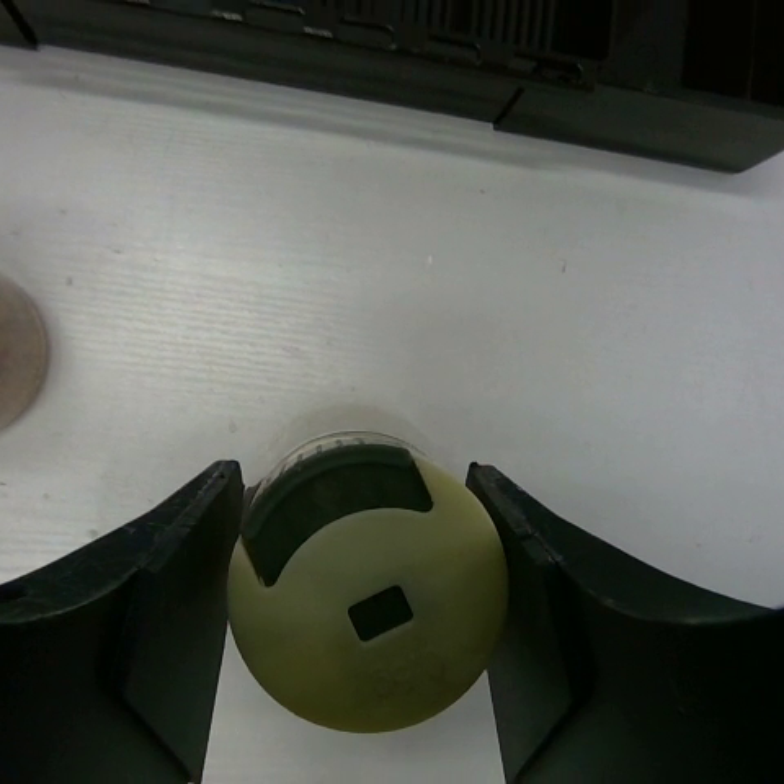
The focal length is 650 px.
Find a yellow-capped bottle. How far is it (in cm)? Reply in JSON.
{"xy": [368, 608], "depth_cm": 10.0}
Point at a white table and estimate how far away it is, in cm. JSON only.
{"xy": [688, 358], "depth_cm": 25.2}
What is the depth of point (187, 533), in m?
0.103
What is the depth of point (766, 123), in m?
0.214
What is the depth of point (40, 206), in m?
0.225
